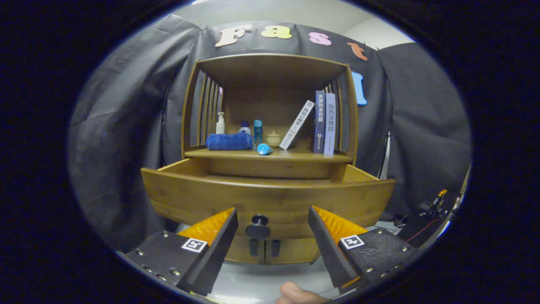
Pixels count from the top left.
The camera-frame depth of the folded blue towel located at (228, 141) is 46.3 centimetres.
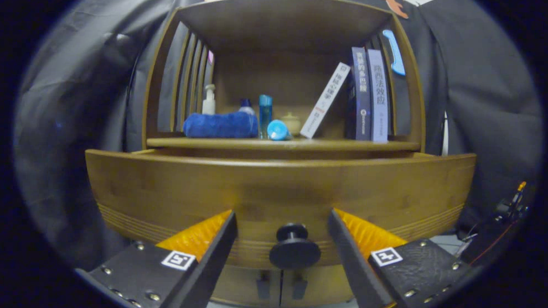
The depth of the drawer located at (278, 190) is 14.9 centimetres.
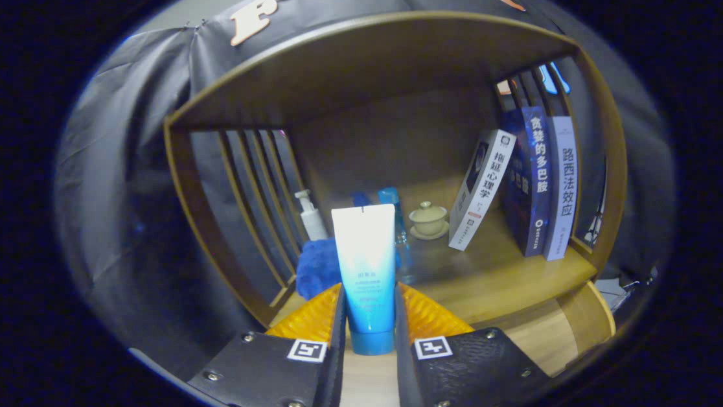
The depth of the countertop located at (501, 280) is 25.1 centimetres.
